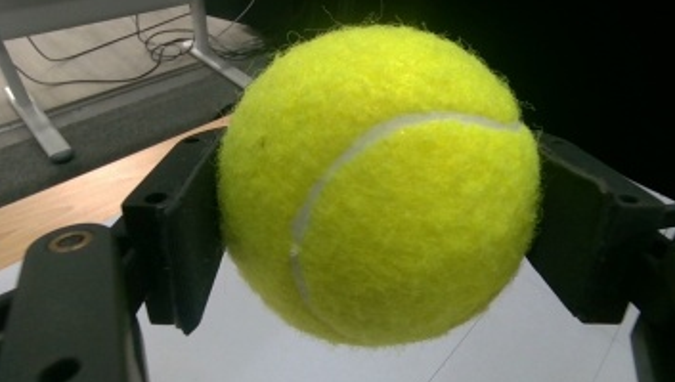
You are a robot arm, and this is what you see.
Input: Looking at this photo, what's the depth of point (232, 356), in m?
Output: 0.30
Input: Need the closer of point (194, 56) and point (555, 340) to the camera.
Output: point (555, 340)
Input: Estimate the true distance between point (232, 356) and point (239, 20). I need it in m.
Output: 2.01
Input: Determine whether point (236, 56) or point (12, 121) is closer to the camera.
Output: point (12, 121)
